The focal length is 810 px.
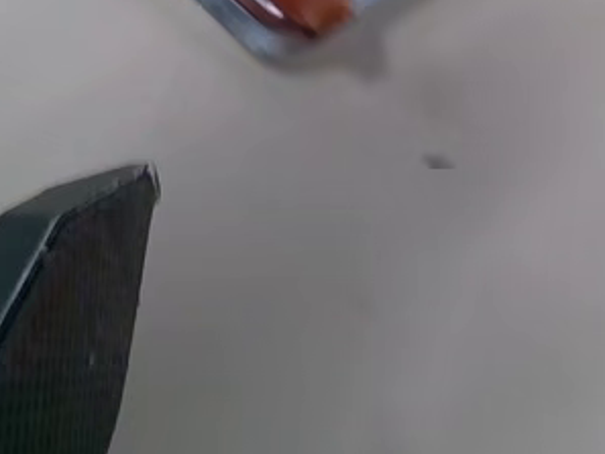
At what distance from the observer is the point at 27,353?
67mm

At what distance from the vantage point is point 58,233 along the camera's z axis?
0.074 m

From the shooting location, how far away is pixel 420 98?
212mm

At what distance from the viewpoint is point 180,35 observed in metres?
0.222

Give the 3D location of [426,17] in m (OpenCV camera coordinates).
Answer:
(0.036, -0.060, 0.225)

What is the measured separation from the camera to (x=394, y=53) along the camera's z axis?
21.9 centimetres

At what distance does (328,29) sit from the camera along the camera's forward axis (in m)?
0.222

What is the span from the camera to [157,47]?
22.0 centimetres

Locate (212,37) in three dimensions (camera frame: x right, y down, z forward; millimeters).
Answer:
(-25, -53, 222)

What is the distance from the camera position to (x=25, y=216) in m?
0.077

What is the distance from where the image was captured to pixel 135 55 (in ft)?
0.720
